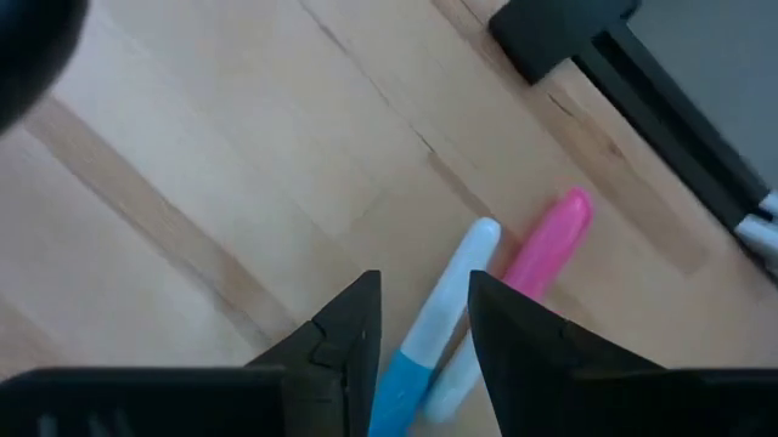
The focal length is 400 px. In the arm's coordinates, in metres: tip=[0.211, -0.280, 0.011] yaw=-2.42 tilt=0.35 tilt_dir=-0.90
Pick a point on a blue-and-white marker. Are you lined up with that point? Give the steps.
Blue-and-white marker: pixel (427, 330)
Spot straight below the gripper: (420, 279)
Error right in the image ≈ 0.002 m
Error up in the image ≈ -0.016 m
Image right, in the arm's axes = (cos(yaw), sin(yaw)) = (cos(-2.42), sin(-2.42)) = (-0.751, -0.661)
Image up, in the arm's axes = (-sin(yaw), cos(yaw)) = (0.661, -0.751)
Move = error right × image right + error up × image up = 0.002 × (-0.751, -0.661) + (-0.016) × (0.661, -0.751) = (-0.012, 0.011) m
New position = tip + move = (0.211, -0.280) + (-0.012, 0.011) = (0.199, -0.269) m
Distance to move = √((-0.012)² + 0.011²) = 0.016 m
Lined up (within 0.02 m)? 0.016 < 0.02, so yes
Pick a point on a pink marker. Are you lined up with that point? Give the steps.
Pink marker: pixel (547, 243)
Spot straight below the gripper: (420, 279)
Error right in the image ≈ 0.043 m
Error up in the image ≈ 0.011 m
Image right, in the arm's axes = (cos(yaw), sin(yaw)) = (cos(-2.42), sin(-2.42)) = (-0.751, -0.661)
Image up, in the arm's axes = (-sin(yaw), cos(yaw)) = (0.661, -0.751)
Move = error right × image right + error up × image up = 0.043 × (-0.751, -0.661) + 0.011 × (0.661, -0.751) = (-0.025, -0.037) m
New position = tip + move = (0.211, -0.280) + (-0.025, -0.037) = (0.186, -0.317) m
Distance to move = √((-0.025)² + (-0.037)²) = 0.045 m
Lined up (within 0.02 m)? 0.045 ≥ 0.02, so no
